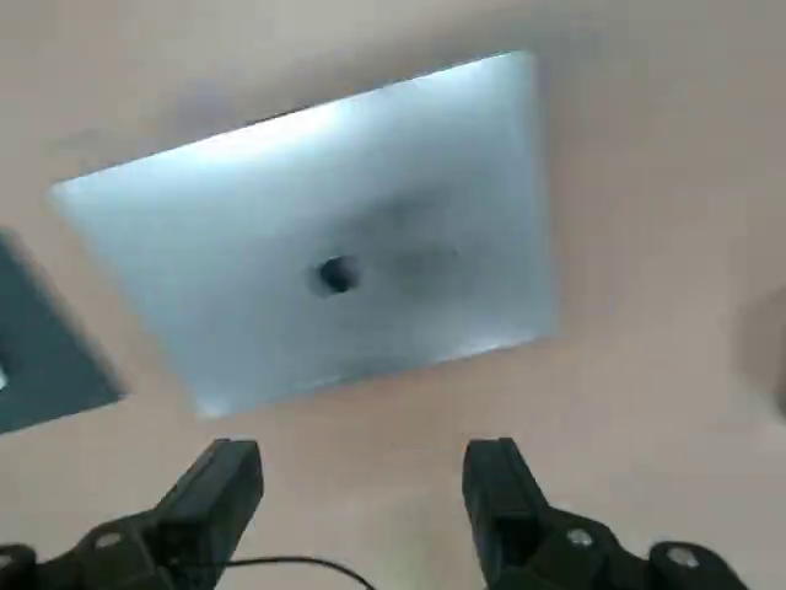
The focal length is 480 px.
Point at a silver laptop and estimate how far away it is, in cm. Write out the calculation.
Location: (359, 236)
Edge pixels: (133, 305), (545, 188)
Size in pixels = √((545 - 133)² + (305 - 188)²) = 428 px
True size ≈ 30.8 cm
Depth = focal length · true size / size in pixels = 480 · 30.8 / 428 = 34.5 cm
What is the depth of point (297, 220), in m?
0.327
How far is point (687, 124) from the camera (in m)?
0.320
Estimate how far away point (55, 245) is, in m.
0.330
